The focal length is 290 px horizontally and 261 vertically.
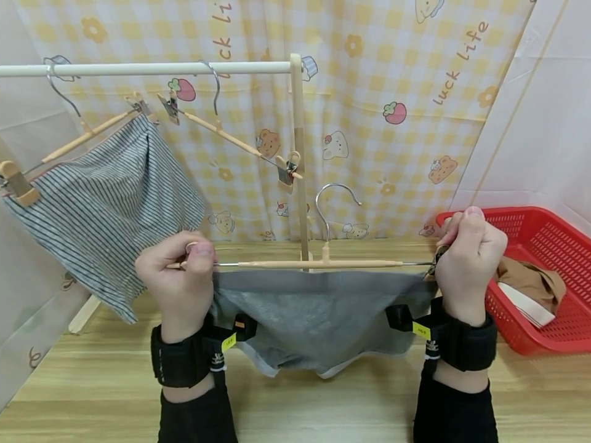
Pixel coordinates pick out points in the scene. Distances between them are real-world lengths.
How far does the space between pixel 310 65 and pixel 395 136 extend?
0.20 meters

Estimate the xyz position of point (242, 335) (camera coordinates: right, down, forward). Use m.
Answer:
(-0.059, 0.143, 0.327)

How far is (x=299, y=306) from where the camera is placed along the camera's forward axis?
32.0cm

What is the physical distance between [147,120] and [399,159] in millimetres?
460

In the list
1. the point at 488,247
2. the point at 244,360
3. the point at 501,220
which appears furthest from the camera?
the point at 501,220

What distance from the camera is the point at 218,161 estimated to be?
0.59 metres

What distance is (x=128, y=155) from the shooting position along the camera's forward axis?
1.516 ft

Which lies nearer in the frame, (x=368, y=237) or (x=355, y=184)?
(x=355, y=184)

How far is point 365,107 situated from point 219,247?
1.549 ft

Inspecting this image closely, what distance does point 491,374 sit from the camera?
0.44 m

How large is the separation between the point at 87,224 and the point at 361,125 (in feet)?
1.50

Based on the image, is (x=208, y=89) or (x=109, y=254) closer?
(x=109, y=254)

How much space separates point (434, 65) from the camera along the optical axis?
1.525 ft

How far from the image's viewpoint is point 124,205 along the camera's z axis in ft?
1.46

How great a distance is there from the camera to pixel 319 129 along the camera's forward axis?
1.791 ft

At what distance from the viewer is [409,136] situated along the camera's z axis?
52.6 cm

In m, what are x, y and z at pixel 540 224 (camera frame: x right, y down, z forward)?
(0.554, 0.007, 0.619)

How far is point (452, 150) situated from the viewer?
57.5 centimetres

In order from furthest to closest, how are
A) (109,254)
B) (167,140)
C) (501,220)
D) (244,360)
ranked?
1. (501,220)
2. (167,140)
3. (244,360)
4. (109,254)

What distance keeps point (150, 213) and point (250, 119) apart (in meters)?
0.25

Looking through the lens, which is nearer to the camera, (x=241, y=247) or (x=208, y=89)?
(x=208, y=89)

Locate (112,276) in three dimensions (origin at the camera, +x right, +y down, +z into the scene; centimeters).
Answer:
(-25.4, 8.5, 41.6)

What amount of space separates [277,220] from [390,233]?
283 millimetres
